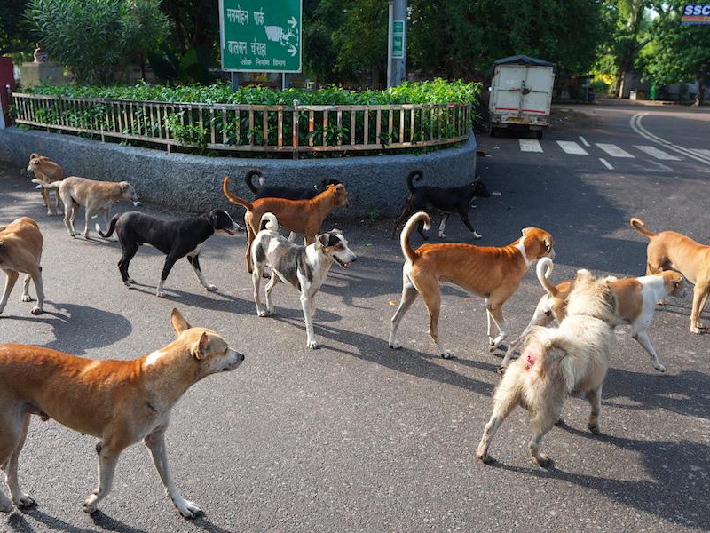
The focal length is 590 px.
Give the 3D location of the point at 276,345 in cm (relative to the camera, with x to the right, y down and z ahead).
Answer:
(-79, 79, 595)

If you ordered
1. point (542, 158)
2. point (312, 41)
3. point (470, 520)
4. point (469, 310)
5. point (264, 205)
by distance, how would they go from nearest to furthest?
point (470, 520), point (469, 310), point (264, 205), point (542, 158), point (312, 41)

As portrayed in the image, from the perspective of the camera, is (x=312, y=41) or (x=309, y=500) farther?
(x=312, y=41)

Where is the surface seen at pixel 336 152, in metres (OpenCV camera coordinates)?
(-0.33, -2.09, 10.80)

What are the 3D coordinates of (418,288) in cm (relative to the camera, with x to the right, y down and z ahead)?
(61, 21, 563)

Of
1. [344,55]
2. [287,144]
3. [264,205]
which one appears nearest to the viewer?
[264,205]

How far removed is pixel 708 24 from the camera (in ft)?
146

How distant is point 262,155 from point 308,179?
3.73 ft

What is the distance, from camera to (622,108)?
136ft

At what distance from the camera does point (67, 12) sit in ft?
51.4

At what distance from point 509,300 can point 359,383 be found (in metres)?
2.78

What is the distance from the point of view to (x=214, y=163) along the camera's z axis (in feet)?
34.3

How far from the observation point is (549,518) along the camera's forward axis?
3647mm

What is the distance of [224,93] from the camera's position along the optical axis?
11.2 metres

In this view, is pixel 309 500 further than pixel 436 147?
No

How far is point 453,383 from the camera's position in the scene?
17.3 ft

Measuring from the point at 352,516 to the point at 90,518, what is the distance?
1.58 meters

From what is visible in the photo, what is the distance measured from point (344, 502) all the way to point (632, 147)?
2010 cm

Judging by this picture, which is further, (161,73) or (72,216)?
(161,73)

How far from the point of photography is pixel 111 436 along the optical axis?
3288mm

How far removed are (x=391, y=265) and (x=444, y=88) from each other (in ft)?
22.1

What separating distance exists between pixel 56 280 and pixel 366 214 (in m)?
5.16

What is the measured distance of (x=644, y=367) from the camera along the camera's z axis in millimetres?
5603
